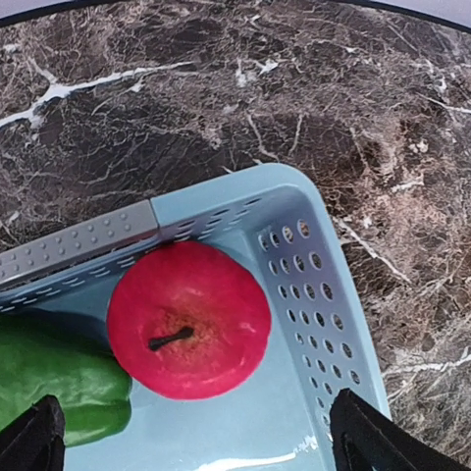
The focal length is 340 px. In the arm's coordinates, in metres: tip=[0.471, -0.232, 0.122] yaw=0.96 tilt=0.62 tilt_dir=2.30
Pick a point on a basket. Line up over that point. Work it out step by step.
Basket: pixel (335, 347)
Spot straight below the gripper: (182, 383)
Offset right in the picture ~ 0.073 m
Offset up in the picture ~ 0.009 m
Picture right, in the arm's axes = (cos(yaw), sin(yaw)) = (cos(0.96), sin(0.96)) = (0.574, 0.819)
Picture up, in the arm's axes = (-sin(yaw), cos(yaw)) = (-0.819, 0.574)
Move = offset right * picture right + offset up * picture up = 0.073 * (0.574, 0.819) + 0.009 * (-0.819, 0.574) = (0.035, 0.065) m
Target = tip + move = (0.471, -0.232) + (0.035, 0.065) = (0.506, -0.167) m
Length of the move = sqrt(0.035**2 + 0.065**2) = 0.074 m
Lined up to begin with (within 0.02 m)? 0.074 >= 0.02, so no
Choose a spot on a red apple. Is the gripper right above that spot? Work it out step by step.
Red apple: pixel (189, 314)
Spot straight below the gripper: (182, 383)
Offset right in the picture ~ 0.003 m
Offset up in the picture ~ 0.029 m
Picture right, in the arm's axes = (cos(yaw), sin(yaw)) = (cos(0.96), sin(0.96)) = (0.574, 0.819)
Picture up, in the arm's axes = (-sin(yaw), cos(yaw)) = (-0.819, 0.574)
Move = offset right * picture right + offset up * picture up = 0.003 * (0.574, 0.819) + 0.029 * (-0.819, 0.574) = (-0.022, 0.019) m
Target = tip + move = (0.471, -0.232) + (-0.022, 0.019) = (0.449, -0.213) m
Length of the move = sqrt((-0.022)**2 + 0.019**2) = 0.029 m
Lined up (within 0.02 m)? 0.029 >= 0.02, so no
